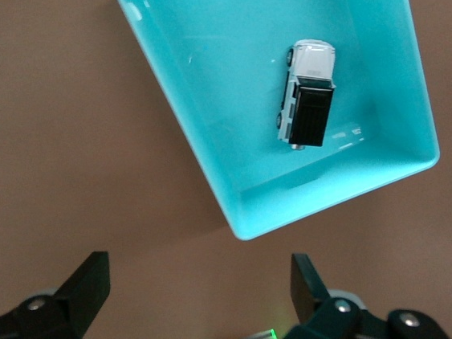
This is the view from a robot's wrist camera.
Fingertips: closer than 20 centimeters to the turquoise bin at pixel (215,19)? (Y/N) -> N.
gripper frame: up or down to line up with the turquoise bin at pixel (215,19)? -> Up.
